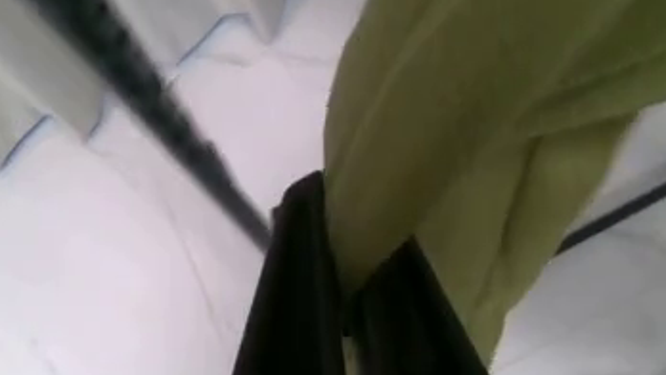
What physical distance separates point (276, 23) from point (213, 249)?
1.533 feet

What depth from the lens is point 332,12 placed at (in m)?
1.254

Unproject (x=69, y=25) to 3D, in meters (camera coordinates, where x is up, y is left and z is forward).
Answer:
(0.085, 0.139, 0.320)

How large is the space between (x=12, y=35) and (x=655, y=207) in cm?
105.6

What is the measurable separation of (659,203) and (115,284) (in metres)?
0.896

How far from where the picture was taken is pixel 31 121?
1.226 meters

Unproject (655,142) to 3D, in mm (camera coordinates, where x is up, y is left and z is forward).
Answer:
(68, -498, 1013)

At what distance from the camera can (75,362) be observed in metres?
1.036

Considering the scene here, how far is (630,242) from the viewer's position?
3.131 ft

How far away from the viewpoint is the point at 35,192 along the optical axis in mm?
1213

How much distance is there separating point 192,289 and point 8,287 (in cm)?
38.1

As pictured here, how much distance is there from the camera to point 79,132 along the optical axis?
46.82 inches

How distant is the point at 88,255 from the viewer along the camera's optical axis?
3.685ft

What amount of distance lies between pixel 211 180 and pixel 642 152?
76.8 centimetres

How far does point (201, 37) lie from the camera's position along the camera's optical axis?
1250 millimetres

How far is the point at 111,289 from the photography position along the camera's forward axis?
1.084 m

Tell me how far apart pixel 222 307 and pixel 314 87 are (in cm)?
44.3

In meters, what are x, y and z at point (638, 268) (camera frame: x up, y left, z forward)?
(-0.120, -0.439, 0.935)
